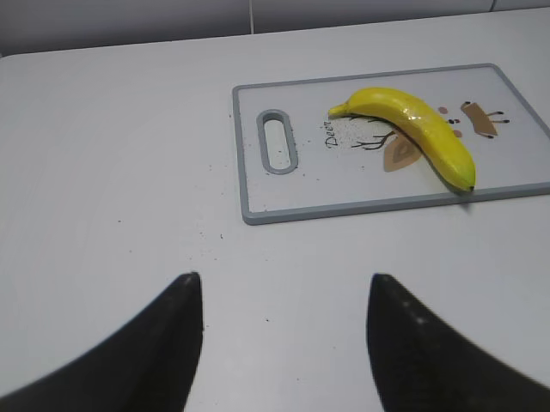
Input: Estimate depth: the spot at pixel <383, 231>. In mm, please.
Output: 415
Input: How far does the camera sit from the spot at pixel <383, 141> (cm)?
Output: 48.8
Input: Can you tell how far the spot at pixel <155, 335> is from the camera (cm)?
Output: 8.4
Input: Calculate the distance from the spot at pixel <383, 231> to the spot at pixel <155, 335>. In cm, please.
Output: 35.5
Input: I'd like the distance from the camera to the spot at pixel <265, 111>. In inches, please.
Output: 20.9
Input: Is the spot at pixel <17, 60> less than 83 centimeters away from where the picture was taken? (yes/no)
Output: yes
